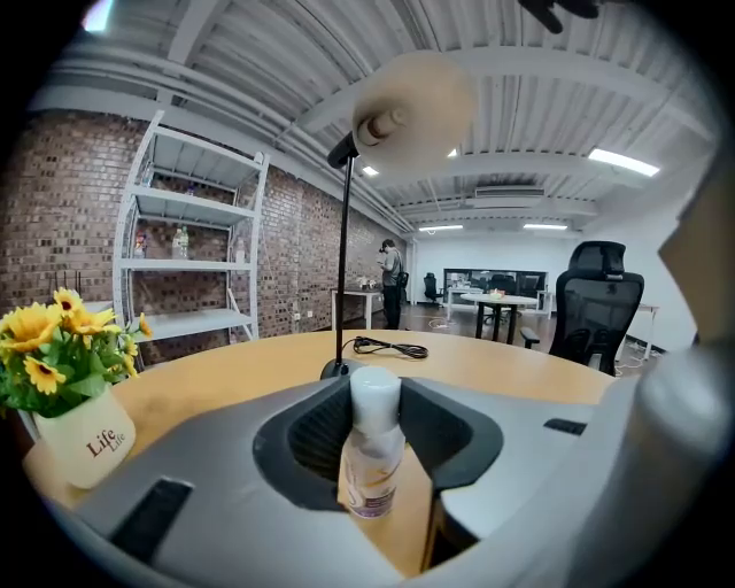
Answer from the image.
**Question:** From the camera's point of view, is pixel x=334, y=286 or pixel x=299, y=277 farther away?
**Answer:** In this photo, of pixel x=299, y=277 and pixel x=334, y=286, the more distant one is pixel x=334, y=286.

**Question:** If you measured straight from pixel x=295, y=280 to pixel x=299, y=277 with a ruler, what would you get?
**Answer:** Going straight from pixel x=295, y=280 to pixel x=299, y=277 covers 0.08 m.

**Question:** How far from the camera would you say pixel x=295, y=280 is?
**Answer:** The z-distance from the camera to pixel x=295, y=280 is 2.30 m.

